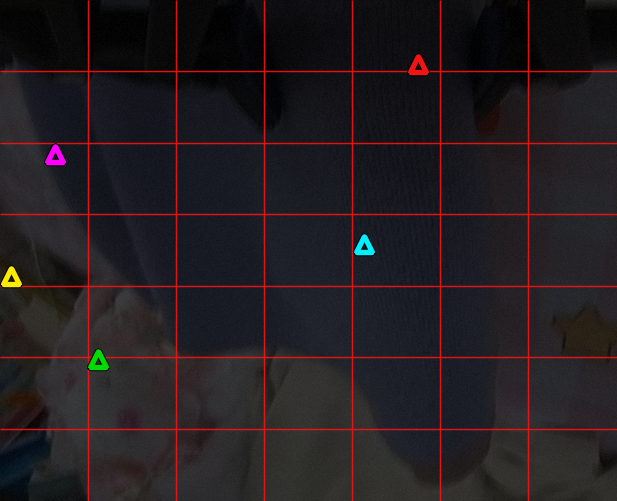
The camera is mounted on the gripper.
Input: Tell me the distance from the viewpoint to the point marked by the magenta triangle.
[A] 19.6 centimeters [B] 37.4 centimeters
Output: [A]
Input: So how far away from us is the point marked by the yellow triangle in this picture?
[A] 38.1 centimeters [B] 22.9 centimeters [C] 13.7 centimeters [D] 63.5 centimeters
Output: [D]
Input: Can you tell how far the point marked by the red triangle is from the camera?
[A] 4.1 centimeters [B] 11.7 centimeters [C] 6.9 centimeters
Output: [B]
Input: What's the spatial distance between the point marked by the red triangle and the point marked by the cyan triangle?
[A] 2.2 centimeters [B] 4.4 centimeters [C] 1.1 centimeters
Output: [B]
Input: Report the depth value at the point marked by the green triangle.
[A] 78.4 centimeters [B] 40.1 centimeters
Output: [B]
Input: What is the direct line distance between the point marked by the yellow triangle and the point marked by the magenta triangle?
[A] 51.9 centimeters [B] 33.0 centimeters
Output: [A]
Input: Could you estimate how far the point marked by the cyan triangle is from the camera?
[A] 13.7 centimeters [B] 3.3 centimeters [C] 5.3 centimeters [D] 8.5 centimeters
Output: [A]
